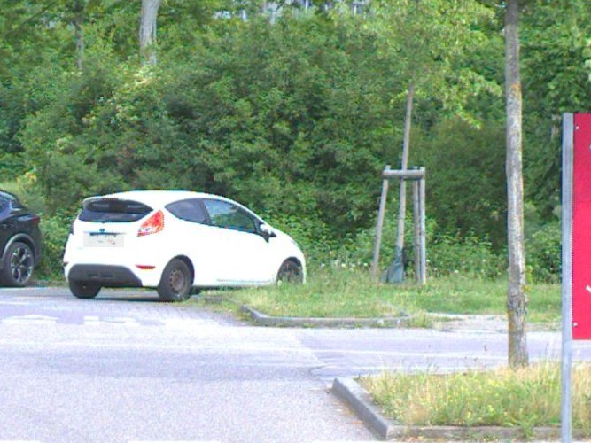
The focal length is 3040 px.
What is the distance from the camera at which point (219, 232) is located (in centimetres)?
3961

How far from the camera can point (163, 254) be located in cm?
3906

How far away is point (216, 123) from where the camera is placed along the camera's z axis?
50471 millimetres

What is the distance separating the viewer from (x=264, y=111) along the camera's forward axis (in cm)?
4925

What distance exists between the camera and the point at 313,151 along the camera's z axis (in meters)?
49.3

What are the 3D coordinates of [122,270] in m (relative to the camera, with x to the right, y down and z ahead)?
(-2.25, 0.63, 39.45)

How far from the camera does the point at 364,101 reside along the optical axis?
48735 mm

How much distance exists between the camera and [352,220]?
4885 cm

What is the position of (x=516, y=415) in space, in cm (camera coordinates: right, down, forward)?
(121, 106, 1678)

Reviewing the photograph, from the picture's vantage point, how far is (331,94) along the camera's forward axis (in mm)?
48934

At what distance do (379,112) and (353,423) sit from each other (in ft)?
102

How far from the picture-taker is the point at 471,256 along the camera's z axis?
42048 mm

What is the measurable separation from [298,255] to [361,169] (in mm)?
8043

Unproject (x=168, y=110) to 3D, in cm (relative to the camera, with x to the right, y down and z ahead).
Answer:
(-210, -183, 5046)
